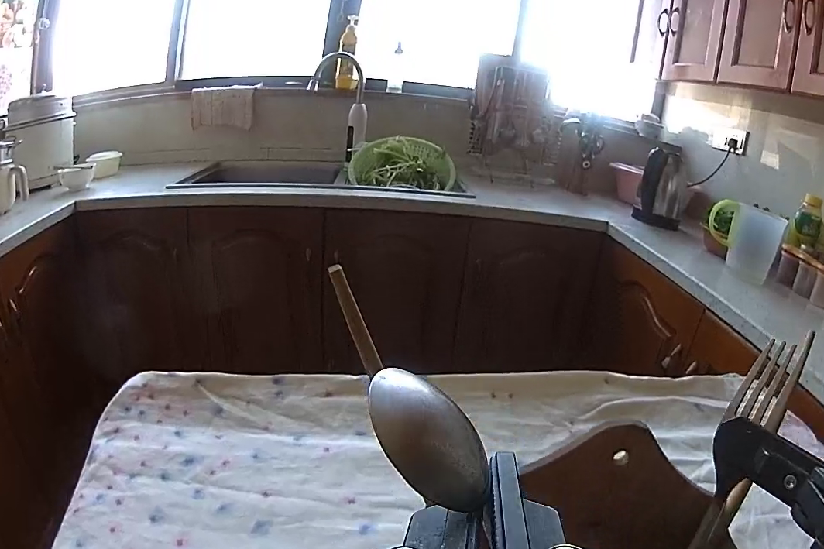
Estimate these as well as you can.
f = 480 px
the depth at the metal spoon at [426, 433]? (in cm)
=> 9.4
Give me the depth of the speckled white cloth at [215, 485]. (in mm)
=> 329
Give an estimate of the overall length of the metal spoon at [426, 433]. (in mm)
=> 36
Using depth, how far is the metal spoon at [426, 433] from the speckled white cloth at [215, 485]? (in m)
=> 0.323
